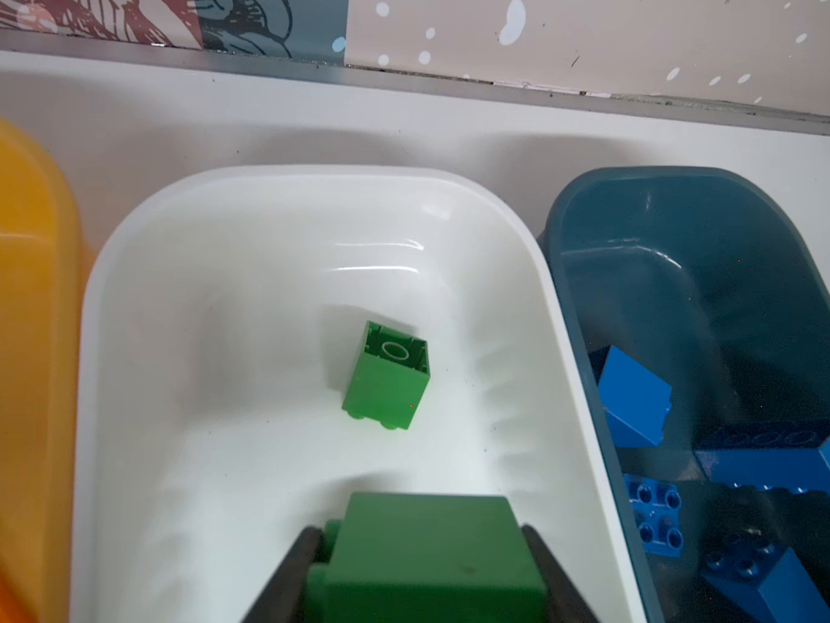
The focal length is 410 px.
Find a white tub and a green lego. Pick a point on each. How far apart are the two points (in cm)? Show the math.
White tub: at (276, 173), depth ≈ 15.2 cm
Green lego: at (428, 586), depth ≈ 7.0 cm
Offset across the image ≈ 10.5 cm
Depth offset = 15.2 − 7.0 = 8.2 cm
Straight-line distance = √(offset across the image² + depth offset²) = √(10.5² + 8.2²) = 13.3 cm
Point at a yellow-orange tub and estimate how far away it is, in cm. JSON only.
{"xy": [66, 237], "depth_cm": 12.5}
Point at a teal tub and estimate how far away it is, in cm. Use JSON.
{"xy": [656, 173], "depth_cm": 20.9}
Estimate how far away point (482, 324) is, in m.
0.208
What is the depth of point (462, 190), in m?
0.173
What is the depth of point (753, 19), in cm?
31.4
